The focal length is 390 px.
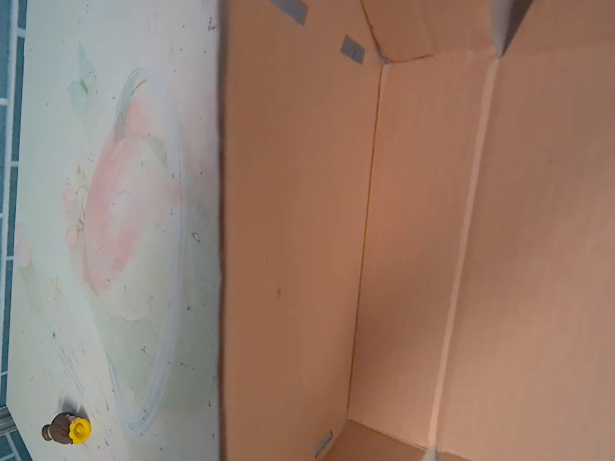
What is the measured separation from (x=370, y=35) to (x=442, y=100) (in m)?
0.036

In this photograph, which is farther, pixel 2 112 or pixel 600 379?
pixel 2 112

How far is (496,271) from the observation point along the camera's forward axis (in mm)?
163

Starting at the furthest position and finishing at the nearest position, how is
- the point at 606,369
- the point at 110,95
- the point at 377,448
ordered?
the point at 110,95, the point at 377,448, the point at 606,369

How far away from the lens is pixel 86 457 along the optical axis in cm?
37.3

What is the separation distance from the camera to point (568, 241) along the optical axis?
0.497 feet

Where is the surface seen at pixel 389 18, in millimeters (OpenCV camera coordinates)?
(26, -68, 161)

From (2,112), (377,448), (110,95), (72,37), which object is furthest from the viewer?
(2,112)

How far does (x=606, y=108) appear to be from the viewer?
0.483ft

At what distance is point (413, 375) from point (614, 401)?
63 mm

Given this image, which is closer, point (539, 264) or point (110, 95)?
point (539, 264)

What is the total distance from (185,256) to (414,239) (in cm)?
14.7

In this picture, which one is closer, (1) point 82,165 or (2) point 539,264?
(2) point 539,264

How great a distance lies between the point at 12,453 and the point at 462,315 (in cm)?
71.9

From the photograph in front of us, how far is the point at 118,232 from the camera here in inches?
11.70

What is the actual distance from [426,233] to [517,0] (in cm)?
7.4

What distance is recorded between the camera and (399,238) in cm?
18.0

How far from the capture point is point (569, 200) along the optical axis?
151mm

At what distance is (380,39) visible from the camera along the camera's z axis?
17.1 cm

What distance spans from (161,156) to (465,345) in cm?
20.8

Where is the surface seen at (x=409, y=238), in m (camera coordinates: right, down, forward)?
(0.041, 0.005, 0.178)

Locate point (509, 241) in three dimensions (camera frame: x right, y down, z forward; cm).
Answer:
(7.1, 0.6, 16.1)

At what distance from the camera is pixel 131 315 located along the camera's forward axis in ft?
0.966
